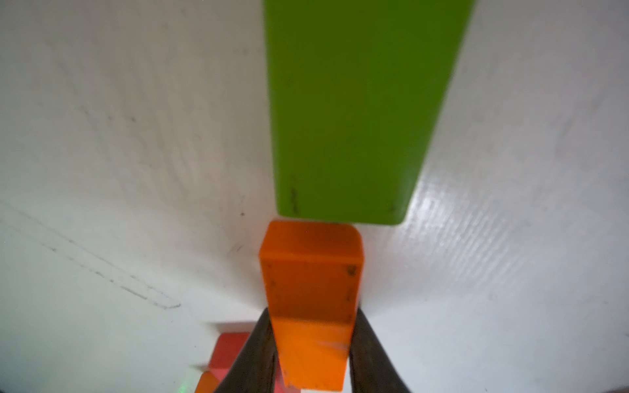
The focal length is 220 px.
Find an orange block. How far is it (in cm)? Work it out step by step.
Location: (304, 299)
Endpoints: (268, 302), (356, 308)
Span in pixels = √((356 − 268)² + (308 − 302)²) = 88 px
Physical span ≈ 2.9 cm
Distance = focal length × physical span ÷ span in pixels = 220 × 2.9 ÷ 88 = 7.2 cm
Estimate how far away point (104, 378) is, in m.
0.162
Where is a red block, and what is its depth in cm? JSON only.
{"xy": [230, 343], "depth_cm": 10.8}
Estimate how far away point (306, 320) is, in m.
0.076
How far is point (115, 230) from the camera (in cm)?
7.7
